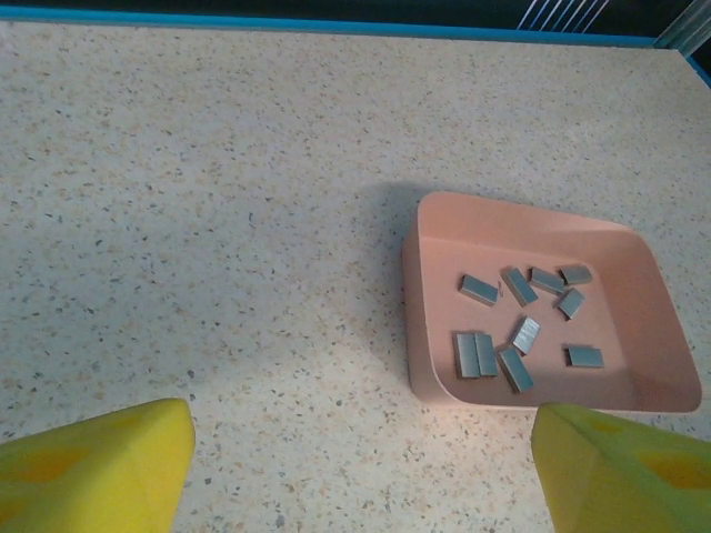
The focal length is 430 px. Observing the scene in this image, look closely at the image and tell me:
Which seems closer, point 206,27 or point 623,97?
point 206,27

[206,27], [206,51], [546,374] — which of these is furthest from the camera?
[206,27]

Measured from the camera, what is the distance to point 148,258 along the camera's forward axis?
0.800ft

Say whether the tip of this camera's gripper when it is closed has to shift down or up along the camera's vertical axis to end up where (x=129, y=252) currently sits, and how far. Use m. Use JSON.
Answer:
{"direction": "up", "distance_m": 0.042}

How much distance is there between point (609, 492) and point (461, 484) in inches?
7.51

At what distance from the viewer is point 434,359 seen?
26.3 centimetres

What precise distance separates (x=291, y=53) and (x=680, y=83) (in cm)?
49.7

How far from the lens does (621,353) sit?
1.002ft

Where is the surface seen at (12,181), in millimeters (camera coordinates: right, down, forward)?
(-194, -48, 242)

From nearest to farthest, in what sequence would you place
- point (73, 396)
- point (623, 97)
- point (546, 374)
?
point (73, 396) < point (546, 374) < point (623, 97)

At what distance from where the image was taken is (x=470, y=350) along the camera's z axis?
269mm

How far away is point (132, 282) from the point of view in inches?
9.25

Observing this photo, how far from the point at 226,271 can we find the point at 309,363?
7.3cm

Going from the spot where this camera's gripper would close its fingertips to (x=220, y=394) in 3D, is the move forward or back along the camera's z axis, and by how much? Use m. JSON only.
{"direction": "forward", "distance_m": 0.129}

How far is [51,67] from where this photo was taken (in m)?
0.285

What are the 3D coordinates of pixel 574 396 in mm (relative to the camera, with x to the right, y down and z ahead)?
(143, 86, 280)

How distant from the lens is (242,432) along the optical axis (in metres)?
0.217

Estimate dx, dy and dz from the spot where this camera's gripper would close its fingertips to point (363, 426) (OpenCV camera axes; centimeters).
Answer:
(0.3, 5.3, 14.2)

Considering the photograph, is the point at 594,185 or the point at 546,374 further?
the point at 594,185

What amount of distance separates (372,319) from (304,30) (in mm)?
282

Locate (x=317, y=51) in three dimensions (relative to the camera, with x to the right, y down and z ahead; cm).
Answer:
(-3.3, -18.3, 36.8)

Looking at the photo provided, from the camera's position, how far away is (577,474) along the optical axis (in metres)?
0.075

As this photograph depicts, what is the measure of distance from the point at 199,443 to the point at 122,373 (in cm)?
5.2

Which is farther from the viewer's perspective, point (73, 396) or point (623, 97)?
point (623, 97)

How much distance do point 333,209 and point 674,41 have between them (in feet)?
1.995

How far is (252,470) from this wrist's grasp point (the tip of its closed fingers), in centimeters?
14.4

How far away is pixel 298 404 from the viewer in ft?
0.756
